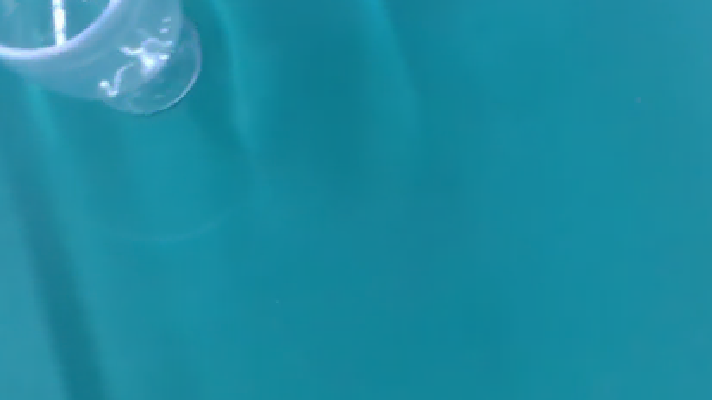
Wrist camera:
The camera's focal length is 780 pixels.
Depth of the point at (374, 249) from the viewer? (in centimeters) Reply in plain English.
=> The point at (374, 249) sits about 43.4 centimetres away.
Tell me the distance from the viewpoint to the point at (73, 399). (in centimeters) Reply in plain English.
=> I'd estimate 43.3 centimetres.
Depth to the point at (318, 18), please. (in centimeters) Reply in plain English.
=> I'd say 44.8 centimetres.
For this image, is the point at (154, 340) less than 30 centimetres away from the camera? True or false?
=> False
The point at (474, 100) is how far from the camera? (in centimeters) Reply in plain English.
=> The camera is 43.9 centimetres from the point at (474, 100).
What depth does the camera see the point at (326, 9) at? (in centimeters) Reply in plain English.
=> It's roughly 44.9 centimetres from the lens.
Compute the depth of the point at (68, 395) in camera coordinates. (in centimeters) Reply in plain English.
=> About 43.3 centimetres.
